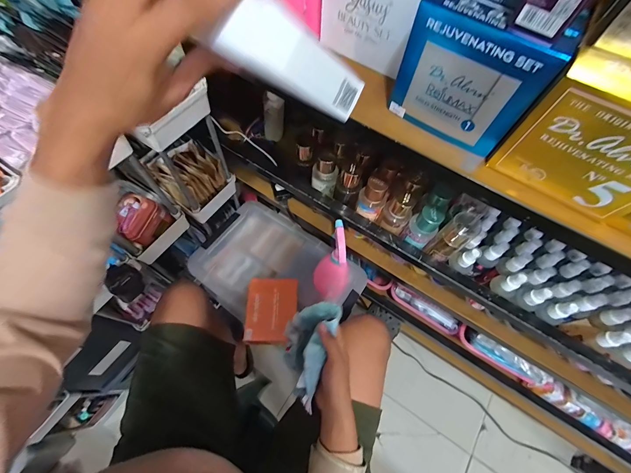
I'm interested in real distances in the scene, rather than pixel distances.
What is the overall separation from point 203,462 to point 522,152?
1.729 feet

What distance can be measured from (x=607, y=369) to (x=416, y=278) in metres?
0.331

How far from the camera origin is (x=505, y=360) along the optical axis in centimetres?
65.7

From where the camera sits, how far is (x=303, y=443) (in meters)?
0.438

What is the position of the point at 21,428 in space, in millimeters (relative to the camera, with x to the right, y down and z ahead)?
(-235, 153, 230)

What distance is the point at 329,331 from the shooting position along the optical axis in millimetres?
418

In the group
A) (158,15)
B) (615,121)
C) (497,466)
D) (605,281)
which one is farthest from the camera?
(497,466)

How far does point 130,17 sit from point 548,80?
31.9 centimetres

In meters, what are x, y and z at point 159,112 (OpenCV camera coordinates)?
(-0.116, -0.092, 0.214)

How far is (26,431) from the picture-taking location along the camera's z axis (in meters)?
0.235

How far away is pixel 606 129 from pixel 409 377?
3.791 feet

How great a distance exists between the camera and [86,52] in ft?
0.582

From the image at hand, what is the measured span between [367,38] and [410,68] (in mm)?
102

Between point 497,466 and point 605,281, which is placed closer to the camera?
point 605,281

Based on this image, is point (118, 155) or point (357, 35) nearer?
point (357, 35)

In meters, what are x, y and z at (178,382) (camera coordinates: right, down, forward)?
(-0.275, 0.294, 0.578)

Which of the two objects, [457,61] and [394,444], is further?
[394,444]

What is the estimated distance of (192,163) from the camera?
2.147ft

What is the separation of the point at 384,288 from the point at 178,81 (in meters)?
0.805

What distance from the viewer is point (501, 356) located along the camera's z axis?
2.165ft

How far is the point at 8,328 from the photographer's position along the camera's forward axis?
0.234 m

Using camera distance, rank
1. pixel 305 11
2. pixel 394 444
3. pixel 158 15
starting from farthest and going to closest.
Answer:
1. pixel 394 444
2. pixel 305 11
3. pixel 158 15

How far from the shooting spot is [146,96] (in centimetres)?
19.2
